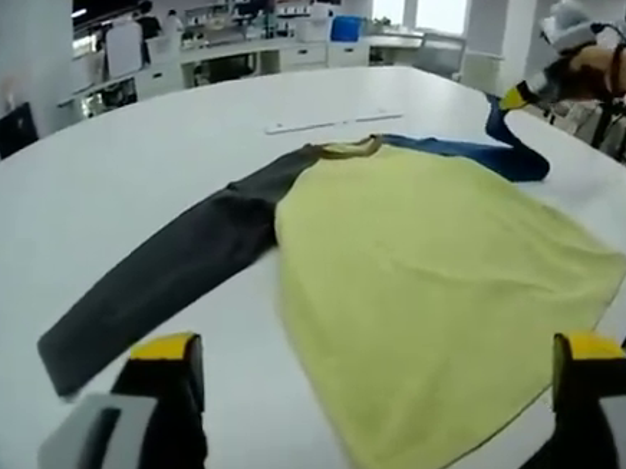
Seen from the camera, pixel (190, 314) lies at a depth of 24.6 centimeters.
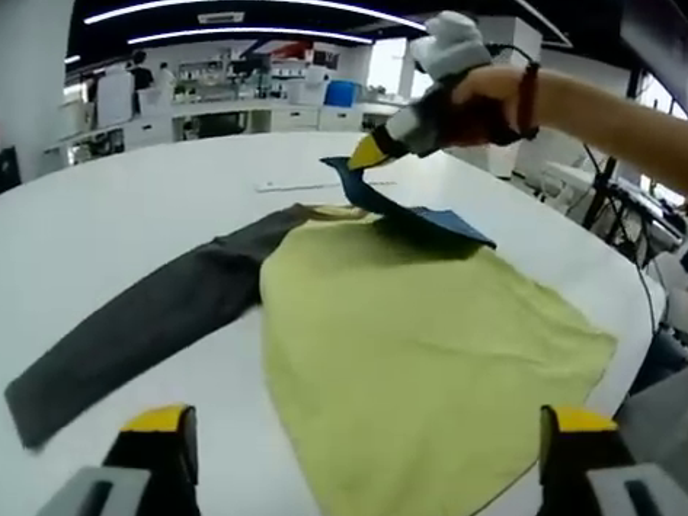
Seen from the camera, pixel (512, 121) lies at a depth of 22.1 centimeters.
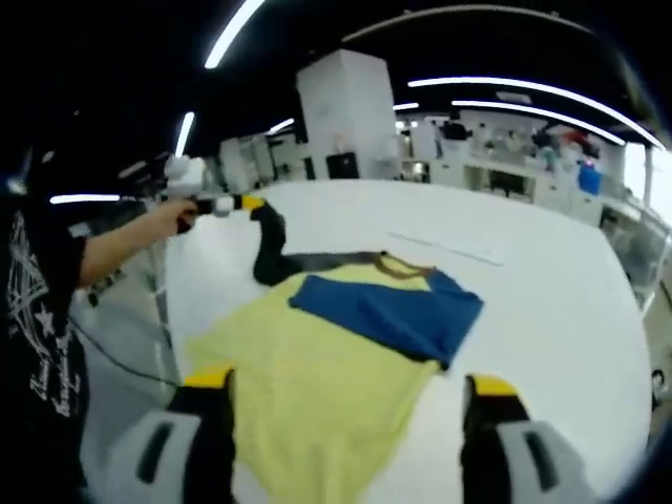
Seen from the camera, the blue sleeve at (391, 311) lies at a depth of 33.2 centimeters.
